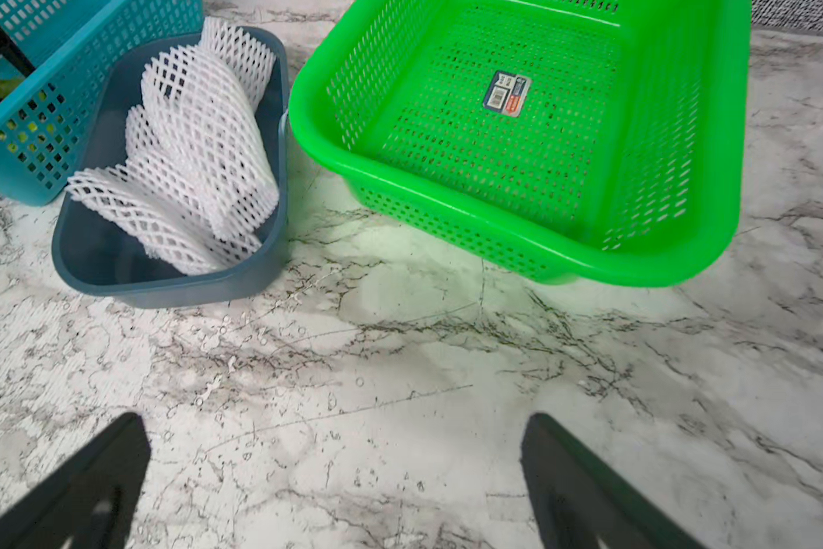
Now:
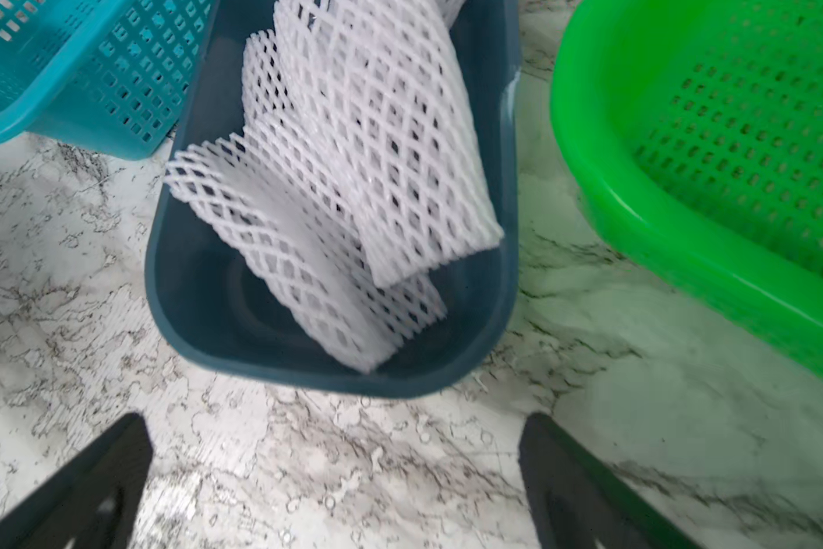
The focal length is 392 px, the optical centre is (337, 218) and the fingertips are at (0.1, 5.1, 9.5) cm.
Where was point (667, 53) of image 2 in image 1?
[386, 103]
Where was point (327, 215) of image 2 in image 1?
[187, 209]
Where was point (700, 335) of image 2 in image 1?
[415, 245]
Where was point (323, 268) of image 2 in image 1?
[180, 228]
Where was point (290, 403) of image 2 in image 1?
[168, 345]
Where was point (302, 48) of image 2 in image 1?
[156, 100]
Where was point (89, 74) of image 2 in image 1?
[8, 131]
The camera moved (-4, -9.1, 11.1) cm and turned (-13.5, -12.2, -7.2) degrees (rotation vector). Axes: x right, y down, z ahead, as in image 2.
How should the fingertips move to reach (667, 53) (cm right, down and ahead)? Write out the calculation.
Match in image 1: (386, 103)
Lens distortion: small
Corrected for the turn = (386, 103) rotated by (13.5, 12.2, 7.2) degrees = (508, -3)
Shift in x = 508 - 667 = -159 px
Pixels from centre = 508 - 337 = 171 px
Depth = (focal length * move right - pixels from centre * move ahead) / shift = (392 * (-4) - 171 * 11.1) / (-159) = (-1568 - 1898.1) / (-159) = -3466.1 / (-159) = 21.8 cm
Right of the camera ≈ 18.4 cm
Down from the camera ≈ -8.5 cm
Offset = (right, down, depth) - fingertips = (18.4, -8.5, 21.8) - (0.1, 5.1, 9.5) = (18.3, -13.6, 12.3) cm
If I closed now, would that point be between the fingertips? no
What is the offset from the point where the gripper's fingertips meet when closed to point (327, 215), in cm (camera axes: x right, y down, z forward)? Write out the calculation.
Match in image 1: (187, 209)
Lens distortion: small
Corrected for the turn = (187, 209) rotated by (13.5, 12.2, 7.2) degrees = (281, 104)
Shift in y = 104 - 215 = -111 px
Pixels from centre = 104 - 218 = -114 px
Depth = (focal length * move down - pixels from centre * move ahead) / shift = (392 * (-9.1) - (-114) * 11.1) / (-111) = (-3567.2 - (-1265.4)) / (-111) = -2301.8 / (-111) = 20.7 cm
Right of the camera = (x - centre x) * depth / focal length = (327 - 337) * 20.7 / 392 = -0.5 cm
Down from the camera = (y - centre y) * depth / focal length = (215 - 218) * 20.7 / 392 = -0.2 cm
Offset = (right, down, depth) - fingertips = (-0.5, -0.2, 20.7) - (0.1, 5.1, 9.5) = (-0.6, -5.3, 11.2) cm
If I closed now, would that point be between the fingertips? no
